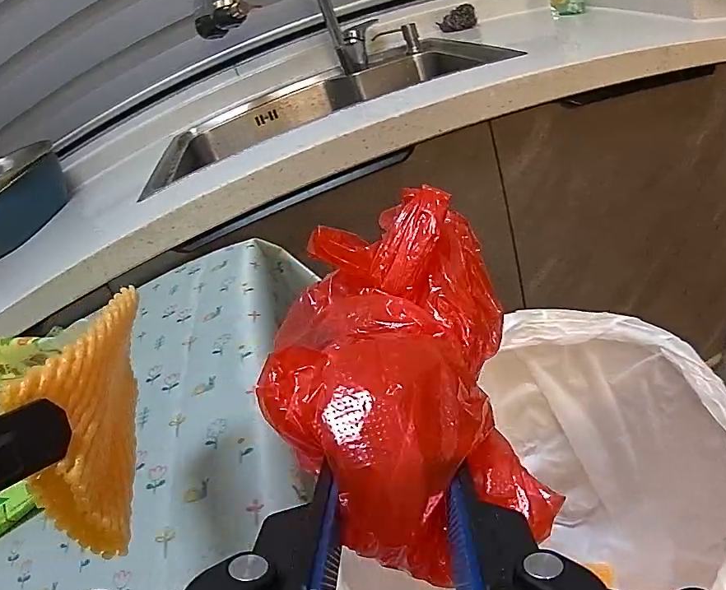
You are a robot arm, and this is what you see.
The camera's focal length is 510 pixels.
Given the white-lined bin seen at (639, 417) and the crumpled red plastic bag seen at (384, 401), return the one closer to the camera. the crumpled red plastic bag
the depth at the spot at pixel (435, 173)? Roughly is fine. ~61 cm
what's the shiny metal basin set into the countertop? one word Sink
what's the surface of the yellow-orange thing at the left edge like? Ridged, with a scalloped edge
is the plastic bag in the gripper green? No, it's red
